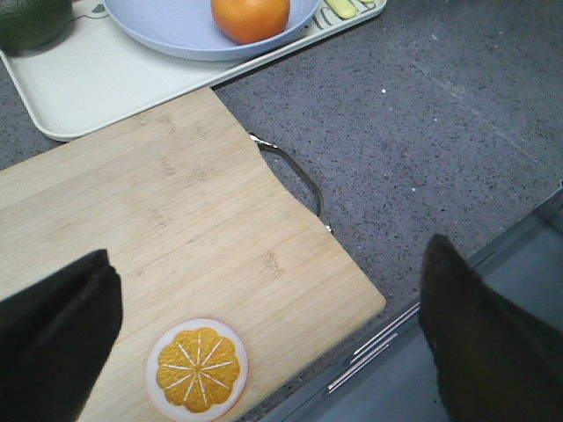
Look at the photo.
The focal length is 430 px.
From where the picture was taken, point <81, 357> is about 0.084 m away.
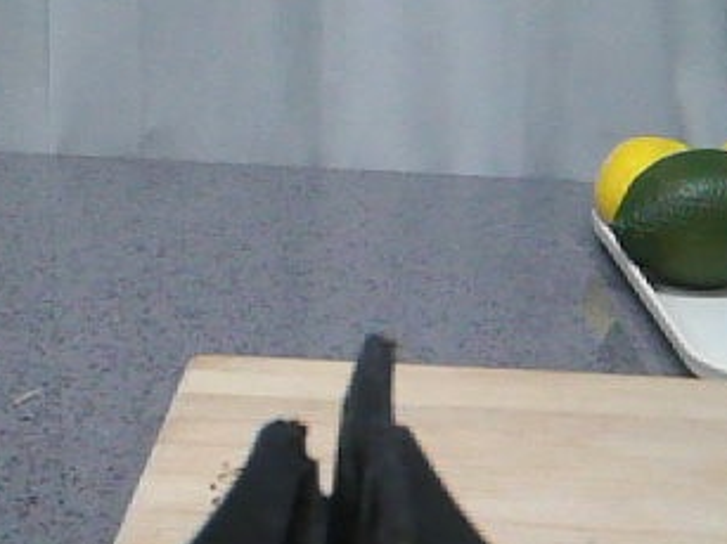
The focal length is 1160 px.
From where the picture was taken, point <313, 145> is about 0.786 m away.
